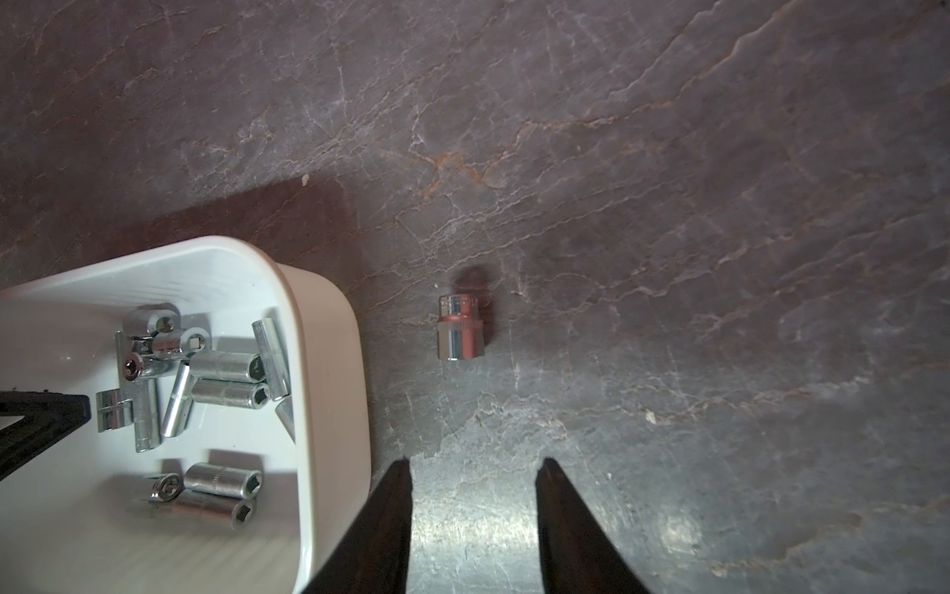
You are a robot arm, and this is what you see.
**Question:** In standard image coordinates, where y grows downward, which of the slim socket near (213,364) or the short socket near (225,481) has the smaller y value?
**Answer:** the slim socket

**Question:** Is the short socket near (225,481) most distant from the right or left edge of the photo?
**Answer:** right

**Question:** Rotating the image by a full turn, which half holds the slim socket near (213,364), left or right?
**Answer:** left

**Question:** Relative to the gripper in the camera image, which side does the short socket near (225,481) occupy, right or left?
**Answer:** left

